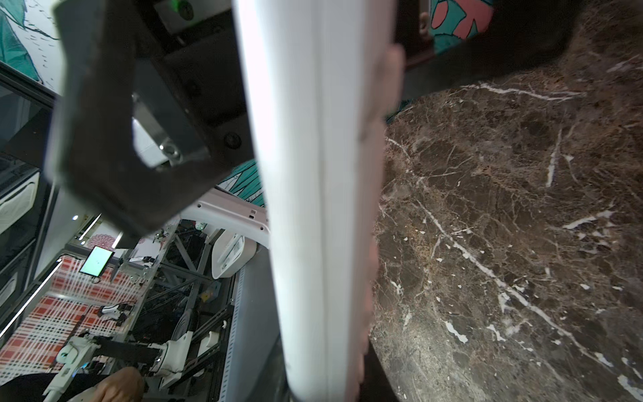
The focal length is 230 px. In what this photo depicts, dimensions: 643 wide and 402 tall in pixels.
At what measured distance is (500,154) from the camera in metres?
0.35

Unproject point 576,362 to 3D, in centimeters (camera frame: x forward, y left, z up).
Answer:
(21.1, -24.3, -13.5)

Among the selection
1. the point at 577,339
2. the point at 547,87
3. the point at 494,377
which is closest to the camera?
the point at 577,339

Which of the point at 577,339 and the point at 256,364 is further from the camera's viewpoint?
the point at 256,364

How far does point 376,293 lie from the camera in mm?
402

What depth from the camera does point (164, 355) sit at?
838 millimetres

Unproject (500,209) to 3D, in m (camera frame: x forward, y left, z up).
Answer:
(0.315, -0.254, -0.001)

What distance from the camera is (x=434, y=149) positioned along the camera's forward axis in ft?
1.47

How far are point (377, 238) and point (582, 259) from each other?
272 millimetres

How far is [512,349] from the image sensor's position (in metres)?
0.25

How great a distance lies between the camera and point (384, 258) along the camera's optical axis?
42.2cm

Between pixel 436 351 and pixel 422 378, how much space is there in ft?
0.12

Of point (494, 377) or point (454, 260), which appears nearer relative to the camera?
point (494, 377)

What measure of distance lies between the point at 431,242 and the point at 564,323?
0.17 meters

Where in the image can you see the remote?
[312, 173]

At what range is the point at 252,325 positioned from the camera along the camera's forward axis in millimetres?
647

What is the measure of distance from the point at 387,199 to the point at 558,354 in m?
0.31

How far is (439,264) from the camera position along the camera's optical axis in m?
0.34
